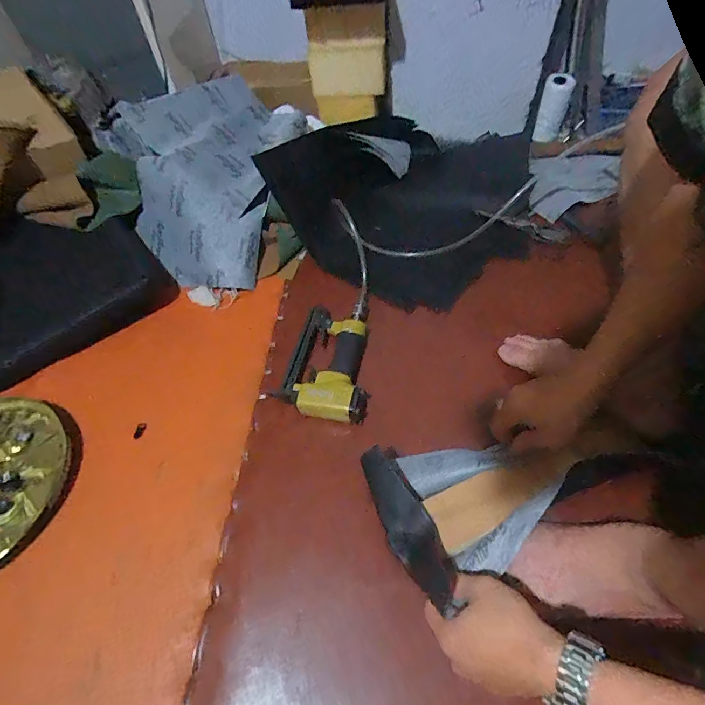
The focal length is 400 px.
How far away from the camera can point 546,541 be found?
44.5cm

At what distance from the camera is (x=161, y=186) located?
0.75m

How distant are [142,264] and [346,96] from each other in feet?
1.72

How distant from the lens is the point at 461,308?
2.338 ft

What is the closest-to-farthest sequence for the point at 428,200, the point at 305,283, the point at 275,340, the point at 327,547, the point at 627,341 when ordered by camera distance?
the point at 627,341
the point at 327,547
the point at 275,340
the point at 305,283
the point at 428,200

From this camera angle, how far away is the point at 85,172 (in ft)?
2.44

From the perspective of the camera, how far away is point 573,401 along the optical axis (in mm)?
459

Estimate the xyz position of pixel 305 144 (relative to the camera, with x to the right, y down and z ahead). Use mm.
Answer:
(-92, -403, 781)

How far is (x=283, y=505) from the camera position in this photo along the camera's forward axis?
1.713 ft

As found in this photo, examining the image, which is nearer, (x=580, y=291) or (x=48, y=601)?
(x=48, y=601)

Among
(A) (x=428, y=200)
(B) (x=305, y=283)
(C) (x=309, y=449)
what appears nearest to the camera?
(C) (x=309, y=449)

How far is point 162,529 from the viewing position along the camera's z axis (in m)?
0.52

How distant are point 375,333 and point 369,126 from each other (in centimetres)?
47.3

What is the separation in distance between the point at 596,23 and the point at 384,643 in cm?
115.1

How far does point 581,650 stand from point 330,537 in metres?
0.28

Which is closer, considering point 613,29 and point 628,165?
point 628,165

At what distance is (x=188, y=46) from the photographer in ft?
3.06

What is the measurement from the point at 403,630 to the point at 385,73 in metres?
0.94

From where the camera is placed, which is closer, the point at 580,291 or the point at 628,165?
the point at 628,165

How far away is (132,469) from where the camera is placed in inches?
21.99

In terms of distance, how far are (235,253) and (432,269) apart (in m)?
0.37

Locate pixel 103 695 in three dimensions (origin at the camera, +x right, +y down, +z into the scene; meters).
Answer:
(-0.251, 0.344, 0.404)

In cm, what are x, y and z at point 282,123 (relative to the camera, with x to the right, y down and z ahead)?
(-14.2, -46.3, 81.2)
